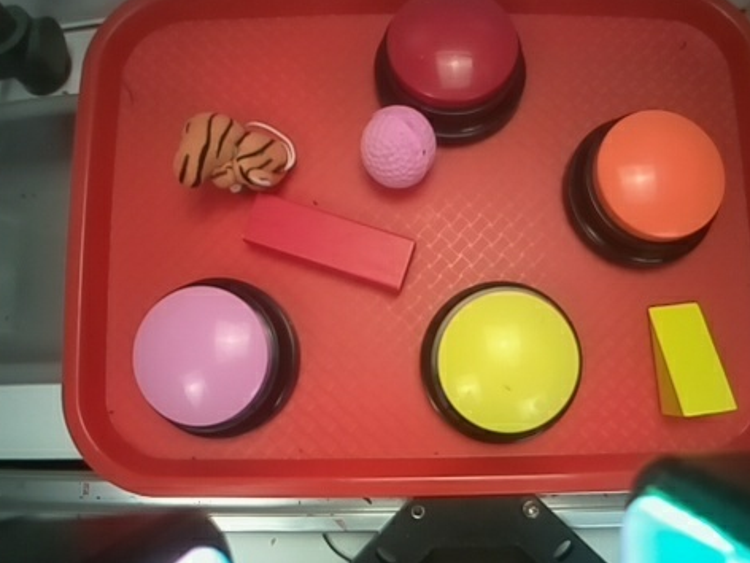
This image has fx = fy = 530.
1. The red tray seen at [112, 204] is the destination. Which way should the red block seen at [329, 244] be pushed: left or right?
left
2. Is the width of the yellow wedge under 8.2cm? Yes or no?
yes
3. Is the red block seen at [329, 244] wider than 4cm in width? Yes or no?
no
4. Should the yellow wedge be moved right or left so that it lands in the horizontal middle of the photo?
left
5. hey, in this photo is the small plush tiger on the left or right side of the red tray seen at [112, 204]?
right
